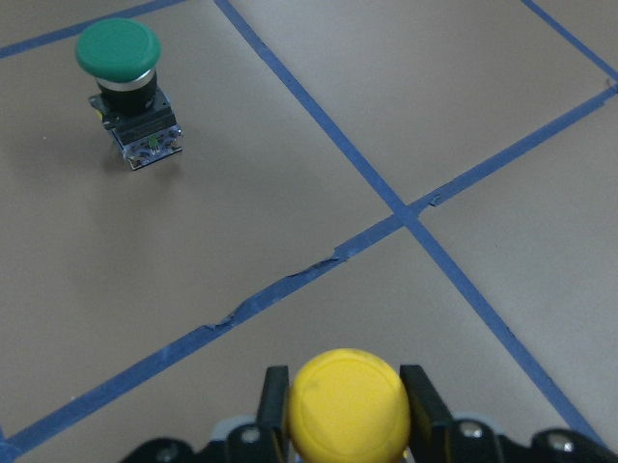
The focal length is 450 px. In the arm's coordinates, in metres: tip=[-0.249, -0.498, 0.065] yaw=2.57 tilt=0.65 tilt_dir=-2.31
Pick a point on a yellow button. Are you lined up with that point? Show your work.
Yellow button: at (349, 412)
Spot straight below the gripper: (344, 393)
Offset right in the picture ≈ -0.003 m
Offset up in the picture ≈ -0.010 m
Picture right, in the arm's axes = (cos(yaw), sin(yaw)) = (cos(2.57), sin(2.57)) = (-0.841, 0.541)
Picture up, in the arm's axes = (-sin(yaw), cos(yaw)) = (-0.541, -0.841)
Move = offset right × picture right + offset up × picture up = -0.003 × (-0.841, 0.541) + (-0.010) × (-0.541, -0.841) = (0.008, 0.007) m
Goal = tip + move = (-0.249, -0.498) + (0.008, 0.007) = (-0.241, -0.491) m
Distance to move = √(0.008² + 0.007²) = 0.011 m
Lined up (within 0.02 m)? 0.011 < 0.02, so yes
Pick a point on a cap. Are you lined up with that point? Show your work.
Cap: at (117, 48)
Spot straight below the gripper: (344, 393)
Offset right in the picture ≈ -0.102 m
Offset up in the picture ≈ 0.152 m
Picture right, in the arm's axes = (cos(yaw), sin(yaw)) = (cos(2.57), sin(2.57)) = (-0.841, 0.541)
Picture up, in the arm's axes = (-sin(yaw), cos(yaw)) = (-0.541, -0.841)
Move = offset right × picture right + offset up × picture up = -0.102 × (-0.841, 0.541) + 0.152 × (-0.541, -0.841) = (0.004, -0.183) m
Goal = tip + move = (-0.249, -0.498) + (0.004, -0.183) = (-0.245, -0.681) m
Distance to move = √(0.004² + (-0.183)²) = 0.183 m
Lined up (within 0.02 m)? 0.183 ≥ 0.02, so no
